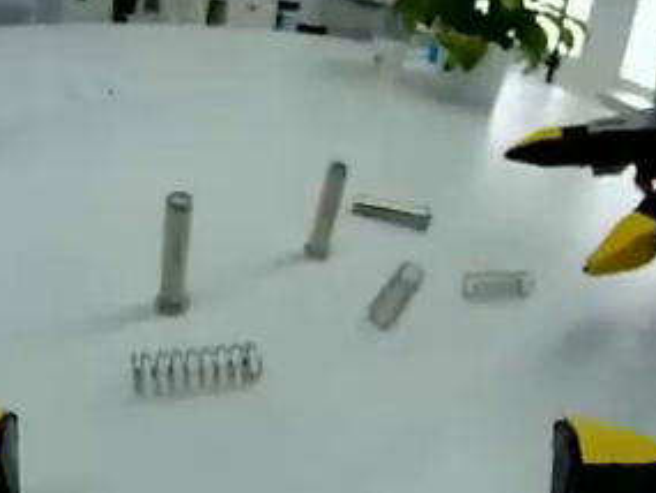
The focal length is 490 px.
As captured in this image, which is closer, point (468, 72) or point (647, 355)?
point (647, 355)

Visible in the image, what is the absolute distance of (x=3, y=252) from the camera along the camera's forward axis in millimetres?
220

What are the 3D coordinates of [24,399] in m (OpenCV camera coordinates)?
(-0.113, 0.061, 0.153)

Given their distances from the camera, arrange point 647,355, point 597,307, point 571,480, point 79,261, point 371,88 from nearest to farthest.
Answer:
point 571,480
point 79,261
point 647,355
point 597,307
point 371,88

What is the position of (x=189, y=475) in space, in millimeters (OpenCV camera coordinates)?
(-45, 79, 149)

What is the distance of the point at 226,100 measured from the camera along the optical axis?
552 mm

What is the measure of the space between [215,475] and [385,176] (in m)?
0.330

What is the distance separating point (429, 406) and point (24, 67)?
2.120 feet

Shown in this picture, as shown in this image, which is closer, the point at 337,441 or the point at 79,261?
the point at 337,441

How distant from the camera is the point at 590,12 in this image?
406.4 centimetres

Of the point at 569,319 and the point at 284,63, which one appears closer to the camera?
the point at 569,319

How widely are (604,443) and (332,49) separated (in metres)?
1.197

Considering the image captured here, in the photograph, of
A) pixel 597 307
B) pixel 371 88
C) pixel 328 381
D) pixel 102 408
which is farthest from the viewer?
pixel 371 88

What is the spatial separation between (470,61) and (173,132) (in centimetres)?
59.5

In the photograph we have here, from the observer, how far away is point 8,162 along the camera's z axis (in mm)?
304

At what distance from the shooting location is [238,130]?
46.9 cm

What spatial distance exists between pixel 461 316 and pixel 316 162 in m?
0.218

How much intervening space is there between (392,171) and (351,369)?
0.270m

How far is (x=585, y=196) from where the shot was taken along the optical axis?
52.7 cm

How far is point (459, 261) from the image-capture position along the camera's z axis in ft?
1.069

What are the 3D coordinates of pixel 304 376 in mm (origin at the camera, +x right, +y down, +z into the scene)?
(-9, 56, 205)

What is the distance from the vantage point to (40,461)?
13.4cm

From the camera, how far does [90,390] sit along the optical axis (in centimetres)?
16.8
